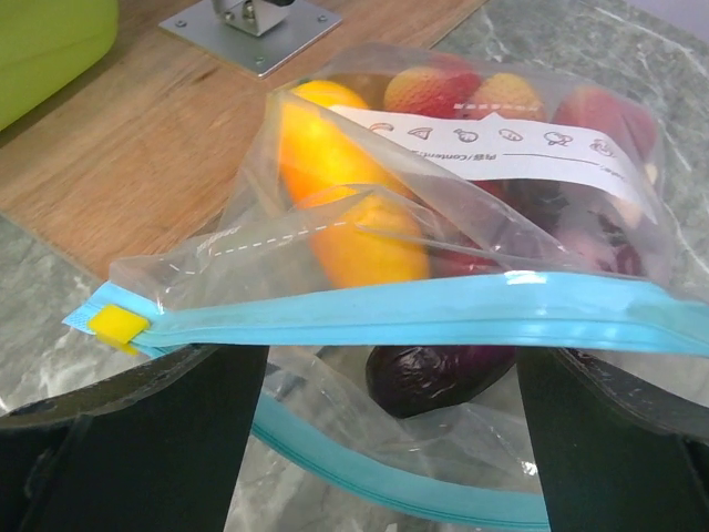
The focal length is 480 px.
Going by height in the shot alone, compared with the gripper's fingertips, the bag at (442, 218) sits higher.
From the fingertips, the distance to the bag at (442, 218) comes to 3.7 cm.
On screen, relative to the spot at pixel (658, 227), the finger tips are lower.
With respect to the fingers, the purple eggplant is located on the right.
